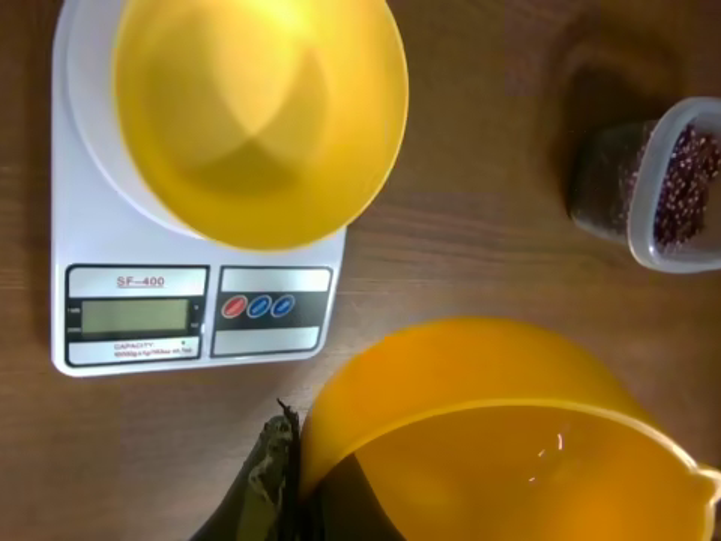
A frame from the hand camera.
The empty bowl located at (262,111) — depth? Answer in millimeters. 224 mm
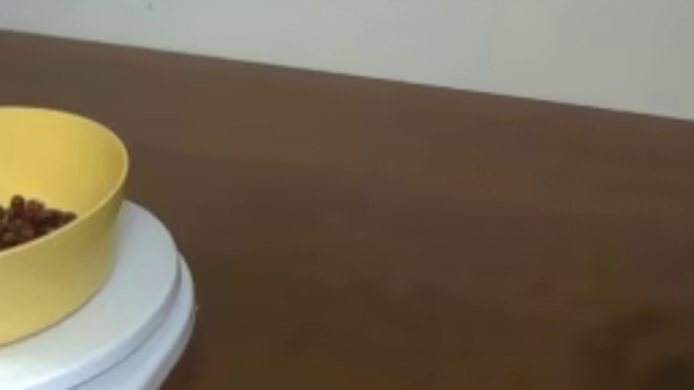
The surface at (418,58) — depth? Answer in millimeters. 626 mm
